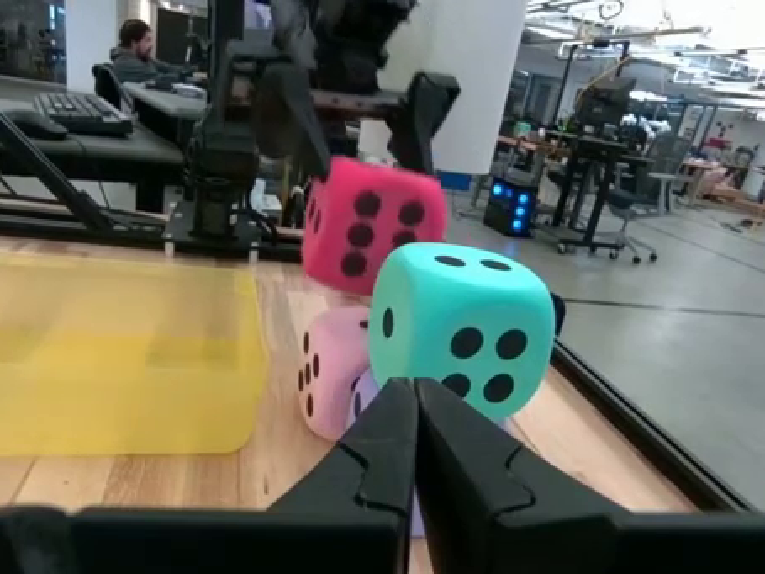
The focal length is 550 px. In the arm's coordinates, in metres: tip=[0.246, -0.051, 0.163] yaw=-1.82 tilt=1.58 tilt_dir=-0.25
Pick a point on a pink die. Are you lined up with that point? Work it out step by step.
Pink die: at (330, 374)
Where the gripper would land if it went straight down: below the picture
Error right in the picture ≈ -0.012 m
Error up in the picture ≈ 0.229 m
Picture right, in the arm's axes = (cos(yaw), sin(yaw)) = (cos(-1.82), sin(-1.82)) = (-0.247, -0.969)
Picture up, in the arm's axes = (-sin(yaw), cos(yaw)) = (0.969, -0.247)
Move = error right × picture right + error up × picture up = -0.012 × (-0.247, -0.969) + 0.229 × (0.969, -0.247) = (0.225, -0.045) m
Target = tip + move = (0.246, -0.051) + (0.225, -0.045) = (0.471, -0.096) m
Length of the move = √(0.225² + (-0.045)²) = 0.229 m
Lined up (within 0.02 m)? 0.229 ≥ 0.02, so no
